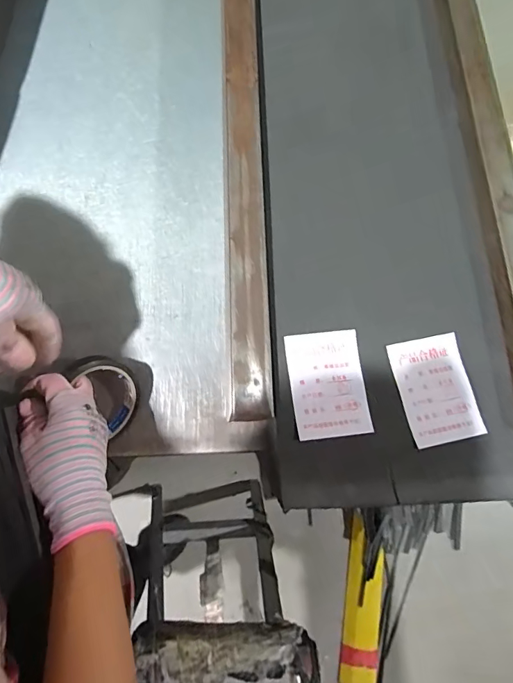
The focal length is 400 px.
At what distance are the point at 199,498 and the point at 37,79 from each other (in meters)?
1.110

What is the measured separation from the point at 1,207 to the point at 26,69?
8.29 inches

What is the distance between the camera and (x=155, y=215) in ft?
1.587

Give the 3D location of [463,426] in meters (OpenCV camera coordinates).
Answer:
(0.203, 0.078, 0.445)

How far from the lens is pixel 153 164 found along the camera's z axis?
49.4 centimetres

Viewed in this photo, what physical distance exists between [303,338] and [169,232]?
214mm

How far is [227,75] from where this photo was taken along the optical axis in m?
0.438

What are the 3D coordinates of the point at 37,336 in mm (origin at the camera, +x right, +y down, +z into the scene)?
(-202, -7, 347)

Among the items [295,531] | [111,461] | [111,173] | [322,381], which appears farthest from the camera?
[295,531]

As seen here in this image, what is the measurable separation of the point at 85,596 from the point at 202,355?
9.61 inches

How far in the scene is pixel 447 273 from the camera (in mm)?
463

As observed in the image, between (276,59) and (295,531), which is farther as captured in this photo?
(295,531)

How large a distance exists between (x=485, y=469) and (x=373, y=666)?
1042mm

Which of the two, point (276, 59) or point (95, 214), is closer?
point (95, 214)

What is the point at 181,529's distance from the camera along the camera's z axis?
0.993 metres

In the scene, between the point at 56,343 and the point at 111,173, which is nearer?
the point at 56,343

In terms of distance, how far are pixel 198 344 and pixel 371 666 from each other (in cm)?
115.0

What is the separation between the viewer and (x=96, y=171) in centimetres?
47.9

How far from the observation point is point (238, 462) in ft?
4.098

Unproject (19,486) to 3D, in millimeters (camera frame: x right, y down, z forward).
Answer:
(-200, 117, 335)

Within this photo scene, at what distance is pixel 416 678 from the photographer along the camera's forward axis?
4.611ft

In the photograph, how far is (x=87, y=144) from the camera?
0.486 metres

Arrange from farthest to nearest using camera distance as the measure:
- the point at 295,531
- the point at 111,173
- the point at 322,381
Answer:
the point at 295,531 → the point at 111,173 → the point at 322,381
